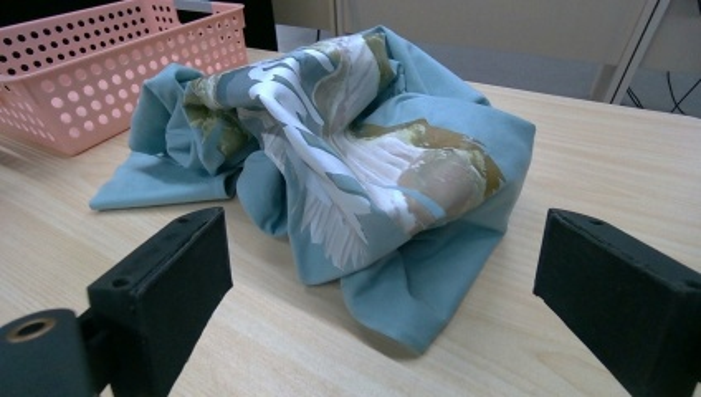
Tell me the distance from the viewpoint to the point at <424, 204>.
Answer: 0.171 m
what depth is the point at <171, 75> at
Answer: 0.257 m
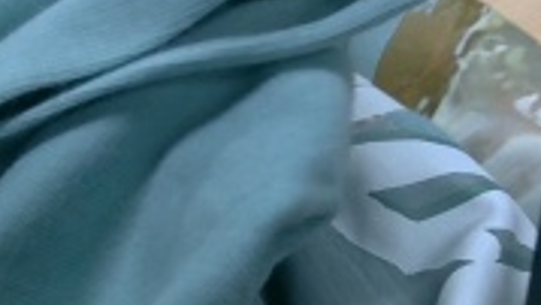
Tell me the distance from the viewpoint to the point at <167, 70>.
Answer: 0.074 m
what depth is the point at <152, 40> at
Answer: 0.074 m
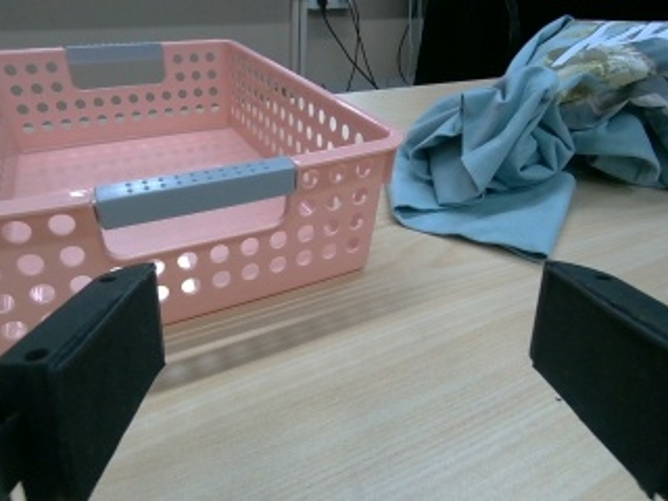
Tell me the distance from the viewpoint to the point at <72, 30>.
Answer: 1.310 m
what depth is the point at <326, 280> at
Answer: 0.259 m
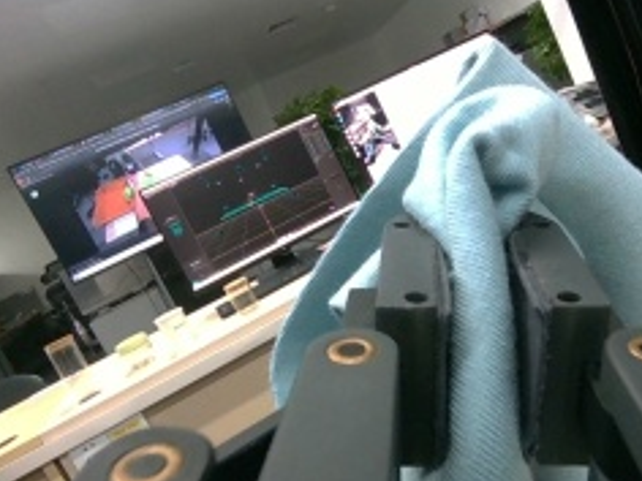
Tell me the distance from the viewpoint to the point at <194, 332>.
Answer: 1.696 m
what depth is the point at <172, 139> at
Answer: 4.948 m
